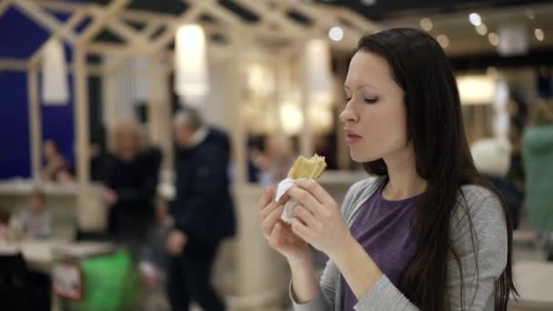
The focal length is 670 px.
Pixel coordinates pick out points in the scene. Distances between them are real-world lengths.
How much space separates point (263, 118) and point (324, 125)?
1.06m

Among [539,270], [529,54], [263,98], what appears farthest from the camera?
[263,98]

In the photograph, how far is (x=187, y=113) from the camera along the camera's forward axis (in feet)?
14.9

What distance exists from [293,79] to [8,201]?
5.50m

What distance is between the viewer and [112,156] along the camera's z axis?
6.35m

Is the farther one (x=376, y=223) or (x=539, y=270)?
(x=539, y=270)

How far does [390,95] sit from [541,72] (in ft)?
9.70

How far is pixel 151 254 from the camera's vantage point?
5258 mm

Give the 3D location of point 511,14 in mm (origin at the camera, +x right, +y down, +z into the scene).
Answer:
(1380, -830, 3906)

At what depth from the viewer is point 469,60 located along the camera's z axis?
4.77 m

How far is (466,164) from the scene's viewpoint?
1.29m

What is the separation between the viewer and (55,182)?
742cm

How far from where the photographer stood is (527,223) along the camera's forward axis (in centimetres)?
296

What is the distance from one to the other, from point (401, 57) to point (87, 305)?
380 cm

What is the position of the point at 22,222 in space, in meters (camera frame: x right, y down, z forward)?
(-1.92, 0.50, 5.02)

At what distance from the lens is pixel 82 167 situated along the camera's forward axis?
231 inches

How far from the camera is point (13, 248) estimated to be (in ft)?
13.7

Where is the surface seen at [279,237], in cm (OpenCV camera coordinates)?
(1, 17, 137)

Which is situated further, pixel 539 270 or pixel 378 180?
pixel 539 270

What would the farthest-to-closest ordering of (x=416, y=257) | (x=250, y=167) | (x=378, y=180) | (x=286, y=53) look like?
1. (x=286, y=53)
2. (x=250, y=167)
3. (x=378, y=180)
4. (x=416, y=257)

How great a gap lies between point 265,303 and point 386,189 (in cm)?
455

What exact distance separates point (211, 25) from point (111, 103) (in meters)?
2.60

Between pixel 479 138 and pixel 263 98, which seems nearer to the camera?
pixel 479 138
